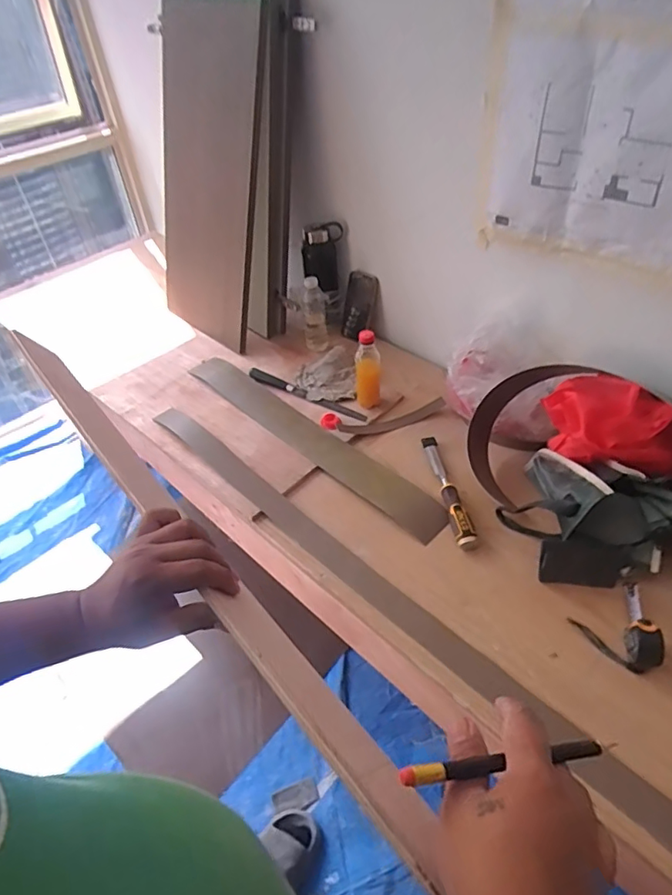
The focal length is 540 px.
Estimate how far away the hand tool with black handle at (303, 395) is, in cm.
125.5
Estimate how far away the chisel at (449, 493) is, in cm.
102.1
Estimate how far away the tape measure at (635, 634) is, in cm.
78.6
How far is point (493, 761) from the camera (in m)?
0.33
